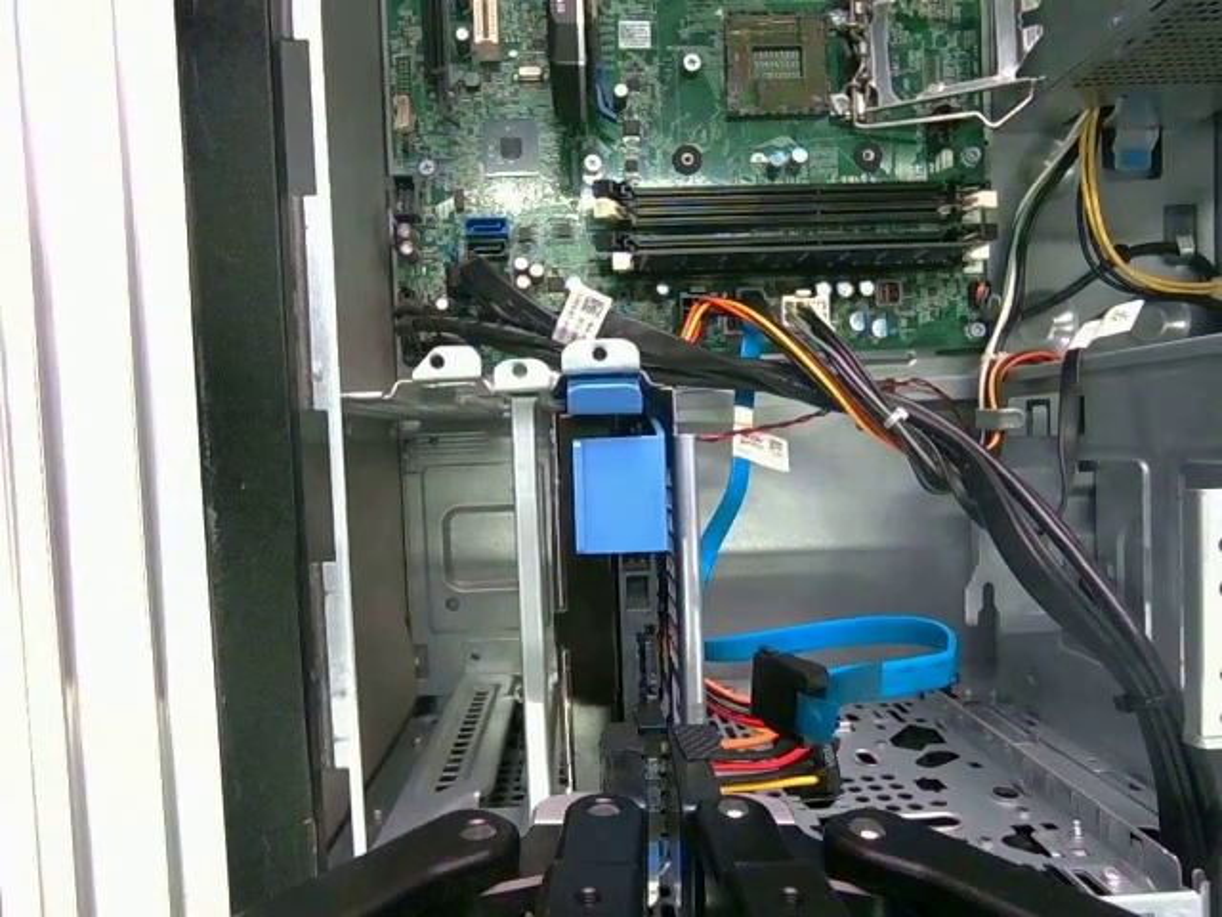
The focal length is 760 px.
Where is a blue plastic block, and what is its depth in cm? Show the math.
Position in the image: (617, 469)
Opposite edges: (618, 439), (621, 553)
Apparent size = sqrt((621 - 618)^2 + (553 - 439)^2) = 114 px
Physical size: about 2.6 cm
Distance from the camera = focal length * physical size / apparent size = 760 * 2.6 / 114 = 17.3 cm
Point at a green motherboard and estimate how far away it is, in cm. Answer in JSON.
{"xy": [711, 94], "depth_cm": 30.8}
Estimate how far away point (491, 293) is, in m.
0.25
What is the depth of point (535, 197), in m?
0.31
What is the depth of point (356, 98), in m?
0.26
